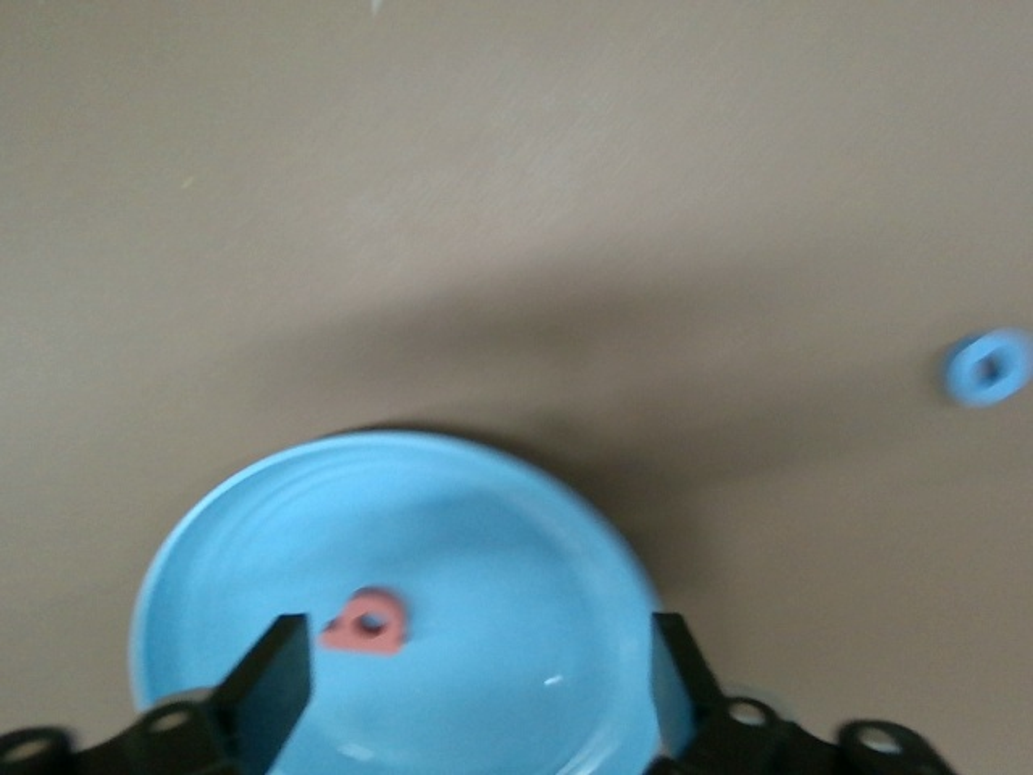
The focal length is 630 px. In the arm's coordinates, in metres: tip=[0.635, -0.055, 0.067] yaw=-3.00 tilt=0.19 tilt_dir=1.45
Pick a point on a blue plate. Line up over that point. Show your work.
Blue plate: pixel (485, 517)
Where the gripper would land: (501, 519)
Error right in the picture ≈ -0.006 m
Error up in the picture ≈ 0.000 m
Picture right, in the arm's axes = (cos(yaw), sin(yaw)) = (cos(-3.00), sin(-3.00)) = (-0.990, -0.141)
Picture up, in the arm's axes = (-sin(yaw), cos(yaw)) = (0.141, -0.990)
Move = error right × picture right + error up × picture up = -0.006 × (-0.990, -0.141) + 0.000 × (0.141, -0.990) = (0.006, 0.001) m
New position = tip + move = (0.635, -0.055) + (0.006, 0.001) = (0.641, -0.054) m
Distance to move = √(0.006² + 0.001²) = 0.006 m
Already lined up (within 0.02 m)? 0.006 < 0.02, so yes
